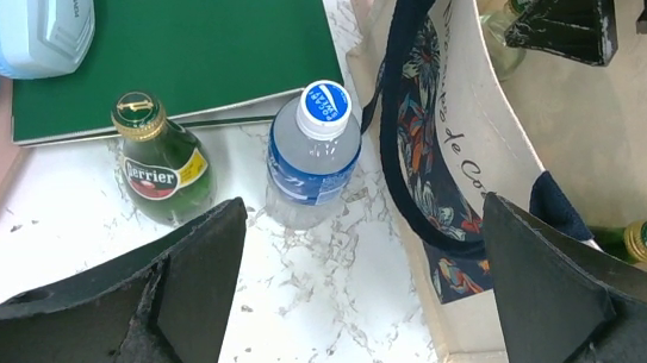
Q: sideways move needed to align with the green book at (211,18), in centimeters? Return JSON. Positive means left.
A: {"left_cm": 14.6}
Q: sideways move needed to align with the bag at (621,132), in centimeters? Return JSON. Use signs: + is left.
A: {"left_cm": -20.6}
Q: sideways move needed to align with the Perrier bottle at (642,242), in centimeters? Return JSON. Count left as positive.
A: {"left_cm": -18.2}
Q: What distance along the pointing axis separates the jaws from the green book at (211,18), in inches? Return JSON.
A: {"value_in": 11.7}
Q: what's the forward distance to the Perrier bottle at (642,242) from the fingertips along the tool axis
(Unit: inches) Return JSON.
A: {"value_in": 2.6}
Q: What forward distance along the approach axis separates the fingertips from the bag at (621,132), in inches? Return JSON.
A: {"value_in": 6.7}
